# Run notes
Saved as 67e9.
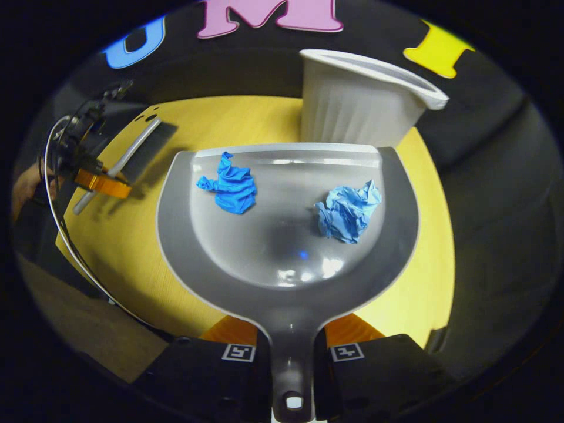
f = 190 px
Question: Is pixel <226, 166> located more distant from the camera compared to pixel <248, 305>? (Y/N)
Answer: Y

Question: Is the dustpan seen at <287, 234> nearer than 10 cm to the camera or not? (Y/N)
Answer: N

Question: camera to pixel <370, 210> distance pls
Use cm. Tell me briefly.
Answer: 14.6 cm from the camera.

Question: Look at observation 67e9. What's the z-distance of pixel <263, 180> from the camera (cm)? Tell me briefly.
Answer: Roughly 16.4 cm from the viewpoint.

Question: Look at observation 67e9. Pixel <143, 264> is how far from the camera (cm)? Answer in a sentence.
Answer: Pixel <143, 264> sits about 25.7 cm away.

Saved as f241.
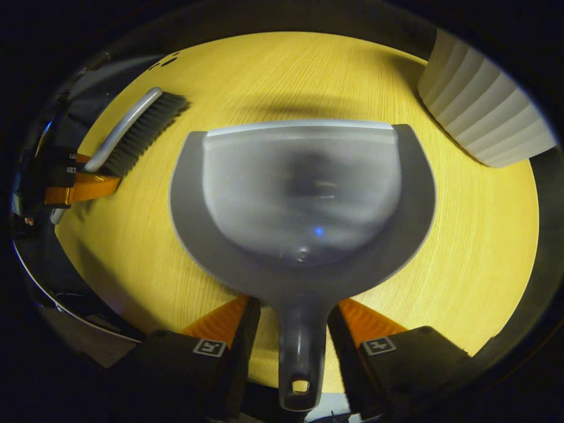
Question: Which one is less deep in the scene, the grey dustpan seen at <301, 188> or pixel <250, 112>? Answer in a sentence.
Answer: The grey dustpan seen at <301, 188> is in front.

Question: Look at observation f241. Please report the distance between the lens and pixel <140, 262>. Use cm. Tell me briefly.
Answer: Maybe 16.7 cm.

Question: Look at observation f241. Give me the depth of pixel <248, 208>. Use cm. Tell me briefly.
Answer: 15.4 cm or so.

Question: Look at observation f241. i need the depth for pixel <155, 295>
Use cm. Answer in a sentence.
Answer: The depth is 16.0 cm.

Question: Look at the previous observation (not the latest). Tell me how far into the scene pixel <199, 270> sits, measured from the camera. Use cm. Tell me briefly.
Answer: Roughly 12.6 cm.

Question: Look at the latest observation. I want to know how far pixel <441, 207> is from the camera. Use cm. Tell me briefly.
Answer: About 13.4 cm.

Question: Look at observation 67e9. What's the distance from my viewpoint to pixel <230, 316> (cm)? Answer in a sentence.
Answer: It's roughly 10.0 cm from the lens.

